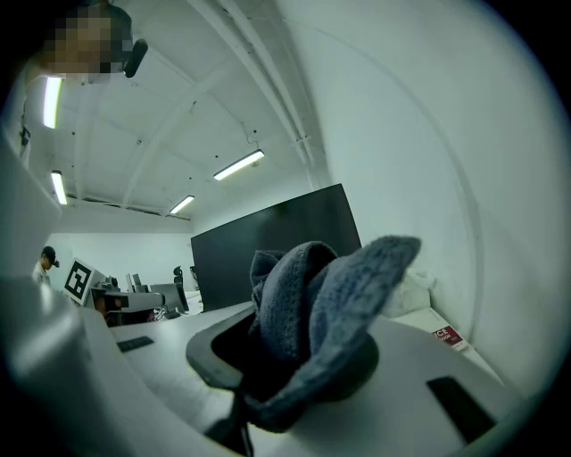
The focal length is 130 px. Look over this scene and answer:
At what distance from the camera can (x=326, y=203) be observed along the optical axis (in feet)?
1.19

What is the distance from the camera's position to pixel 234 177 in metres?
3.56

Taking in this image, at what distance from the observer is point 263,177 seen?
3.70 meters

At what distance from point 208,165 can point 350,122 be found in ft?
10.87

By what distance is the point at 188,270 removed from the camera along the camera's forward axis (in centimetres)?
436.4

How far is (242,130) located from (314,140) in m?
1.51

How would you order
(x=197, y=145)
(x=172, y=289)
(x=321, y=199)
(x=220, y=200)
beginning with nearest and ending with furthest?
(x=321, y=199) → (x=172, y=289) → (x=197, y=145) → (x=220, y=200)

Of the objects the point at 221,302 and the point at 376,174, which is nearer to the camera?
the point at 221,302

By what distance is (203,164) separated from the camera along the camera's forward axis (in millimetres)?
2771

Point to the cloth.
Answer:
[312,312]

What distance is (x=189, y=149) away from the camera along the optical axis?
2181 millimetres

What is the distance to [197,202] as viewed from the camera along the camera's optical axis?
430.5cm

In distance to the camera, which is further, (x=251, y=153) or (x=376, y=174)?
(x=251, y=153)

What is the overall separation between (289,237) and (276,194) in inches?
134.95

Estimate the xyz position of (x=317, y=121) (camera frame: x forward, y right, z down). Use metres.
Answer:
(1.861, 0.527, -1.905)

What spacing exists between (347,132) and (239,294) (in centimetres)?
125.9

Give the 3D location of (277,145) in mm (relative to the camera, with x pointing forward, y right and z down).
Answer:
(2777, -208, -2065)

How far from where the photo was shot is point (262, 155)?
2318 mm
